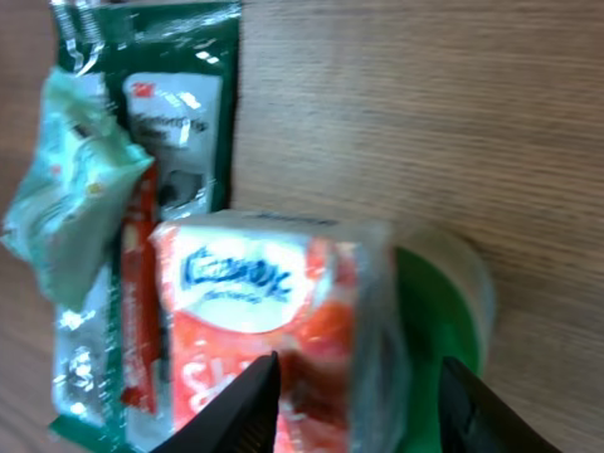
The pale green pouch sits 7.3 inches from the gripper's fingertips.
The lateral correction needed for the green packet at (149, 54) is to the left.
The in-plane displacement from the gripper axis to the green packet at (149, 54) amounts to 4.7 inches to the left and 2.5 inches up.
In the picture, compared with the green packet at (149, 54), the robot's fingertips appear lower.
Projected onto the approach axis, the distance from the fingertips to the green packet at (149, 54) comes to 7.0 inches.
